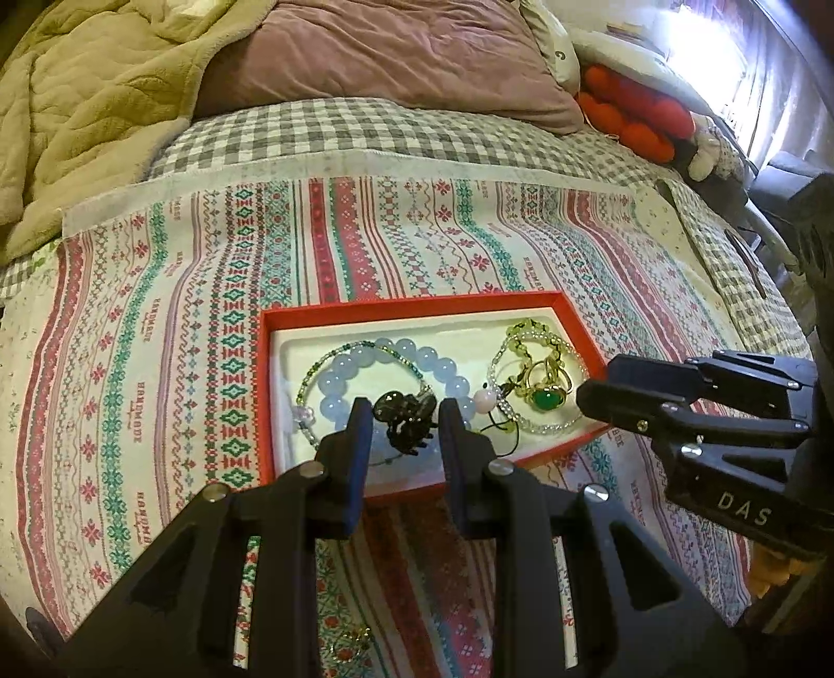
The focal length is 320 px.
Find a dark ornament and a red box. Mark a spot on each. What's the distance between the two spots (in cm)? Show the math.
Dark ornament: pixel (409, 414), depth ~ 12.0 cm
Red box: pixel (401, 307), depth ~ 16.1 cm
Offset across the image ~ 4.3 cm
Depth offset = 16.1 - 12.0 = 4.1 cm
Total distance = sqrt(offset across the image**2 + depth offset**2) = sqrt(4.3**2 + 4.1**2) = 5.9 cm
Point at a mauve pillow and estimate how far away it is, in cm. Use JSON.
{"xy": [396, 57], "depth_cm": 40.2}
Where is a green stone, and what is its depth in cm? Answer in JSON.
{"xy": [544, 398], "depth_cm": 14.9}
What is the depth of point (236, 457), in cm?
14.4
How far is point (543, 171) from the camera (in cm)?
35.3
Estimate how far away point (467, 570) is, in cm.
12.8
